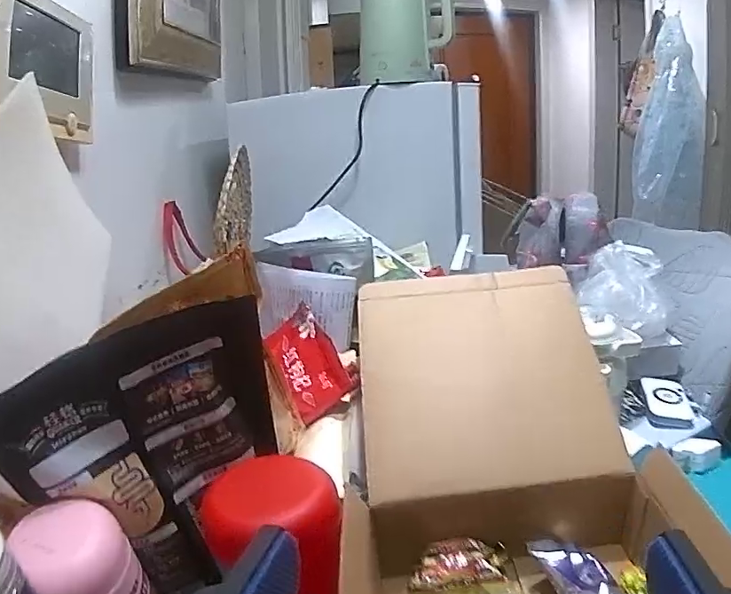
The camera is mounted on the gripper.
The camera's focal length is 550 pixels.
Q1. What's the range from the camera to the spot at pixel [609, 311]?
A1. The spot at pixel [609, 311] lies at roughly 0.702m from the camera.

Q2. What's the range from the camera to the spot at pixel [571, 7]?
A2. The depth of the spot at pixel [571, 7] is 2.988m.

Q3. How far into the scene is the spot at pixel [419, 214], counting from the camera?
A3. From the viewpoint of this photo, the spot at pixel [419, 214] is 1.118m away.

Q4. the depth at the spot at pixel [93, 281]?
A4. From where the picture was taken, the spot at pixel [93, 281] is about 0.548m away.

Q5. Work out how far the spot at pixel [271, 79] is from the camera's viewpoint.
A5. The scene depth at the spot at pixel [271, 79] is 1.599m.

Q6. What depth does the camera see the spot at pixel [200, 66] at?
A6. The distance between the lens and the spot at pixel [200, 66] is 0.983m.

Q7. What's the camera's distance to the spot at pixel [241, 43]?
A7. The distance between the lens and the spot at pixel [241, 43] is 1.510m.

